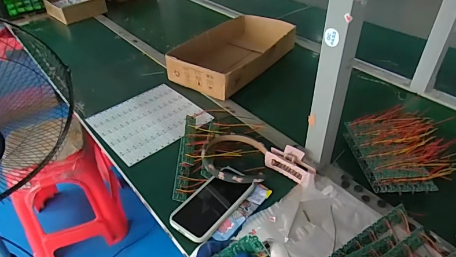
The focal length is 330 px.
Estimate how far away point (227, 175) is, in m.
0.67
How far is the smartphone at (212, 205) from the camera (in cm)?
60.9
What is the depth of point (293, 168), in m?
0.64
